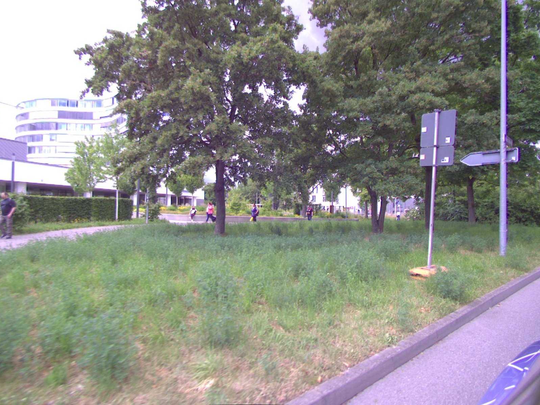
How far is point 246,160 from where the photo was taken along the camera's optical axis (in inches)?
377

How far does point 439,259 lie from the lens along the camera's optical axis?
24.2ft

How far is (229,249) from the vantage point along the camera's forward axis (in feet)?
28.0

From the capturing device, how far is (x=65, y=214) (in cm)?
1906

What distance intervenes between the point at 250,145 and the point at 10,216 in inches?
370

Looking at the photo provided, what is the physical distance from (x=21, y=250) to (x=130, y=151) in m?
3.75

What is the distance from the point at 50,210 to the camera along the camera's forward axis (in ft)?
59.5

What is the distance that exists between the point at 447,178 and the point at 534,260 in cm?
554

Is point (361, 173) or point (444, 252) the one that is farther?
point (361, 173)

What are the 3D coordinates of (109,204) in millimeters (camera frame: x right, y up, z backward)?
(-10935, -88, -22175)

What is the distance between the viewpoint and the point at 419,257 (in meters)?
7.58

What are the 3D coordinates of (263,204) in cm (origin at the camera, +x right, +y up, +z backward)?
(-70, -16, -3319)

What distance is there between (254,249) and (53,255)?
4.33 metres

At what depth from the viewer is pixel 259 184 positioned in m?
15.3

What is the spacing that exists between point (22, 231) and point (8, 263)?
9566 mm

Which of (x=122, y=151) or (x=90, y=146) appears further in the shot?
(x=90, y=146)

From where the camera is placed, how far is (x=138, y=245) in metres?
7.88

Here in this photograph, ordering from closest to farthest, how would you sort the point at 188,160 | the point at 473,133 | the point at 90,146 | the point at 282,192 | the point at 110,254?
the point at 110,254 < the point at 188,160 < the point at 282,192 < the point at 473,133 < the point at 90,146

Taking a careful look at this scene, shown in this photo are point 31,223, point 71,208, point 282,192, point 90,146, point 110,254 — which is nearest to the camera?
point 110,254

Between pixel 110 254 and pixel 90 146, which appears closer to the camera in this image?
pixel 110 254

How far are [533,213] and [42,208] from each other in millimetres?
36387

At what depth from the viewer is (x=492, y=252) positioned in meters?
9.53

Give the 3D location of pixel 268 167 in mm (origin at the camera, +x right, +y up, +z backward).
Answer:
(-77, 1179, -11618)
